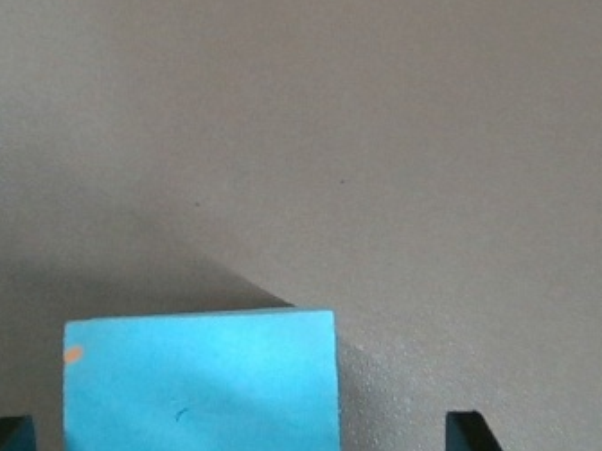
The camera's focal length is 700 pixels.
Distance, please: fingertips to the light blue block seen at (202,417).
roughly 1.2 centimetres
